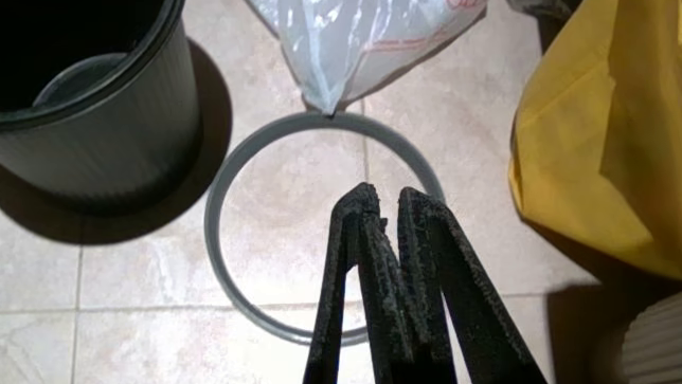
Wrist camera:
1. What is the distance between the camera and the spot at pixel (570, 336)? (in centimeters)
~67.8 cm
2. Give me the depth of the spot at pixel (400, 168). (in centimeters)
~74.1 cm
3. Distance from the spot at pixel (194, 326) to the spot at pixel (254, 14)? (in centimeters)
~37.0 cm
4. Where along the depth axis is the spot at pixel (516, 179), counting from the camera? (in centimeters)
~73.0 cm
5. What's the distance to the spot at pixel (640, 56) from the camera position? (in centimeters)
~51.0 cm
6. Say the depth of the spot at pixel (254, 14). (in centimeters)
~81.0 cm
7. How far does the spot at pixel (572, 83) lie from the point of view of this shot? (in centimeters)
~62.0 cm
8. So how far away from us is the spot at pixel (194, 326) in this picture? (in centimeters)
~67.0 cm
